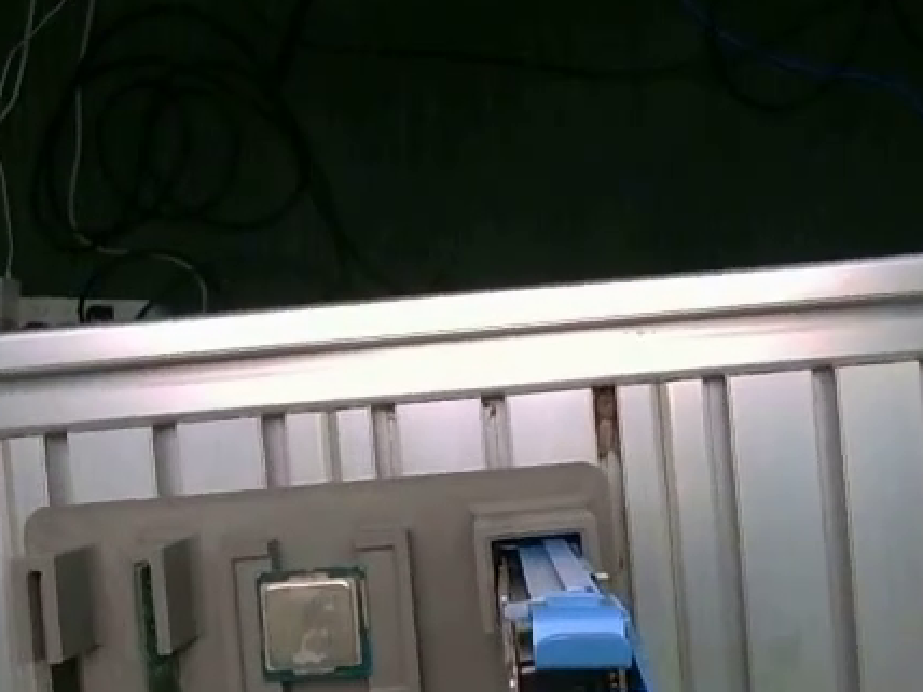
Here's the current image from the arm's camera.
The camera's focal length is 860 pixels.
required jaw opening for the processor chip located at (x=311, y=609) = 3 centimeters
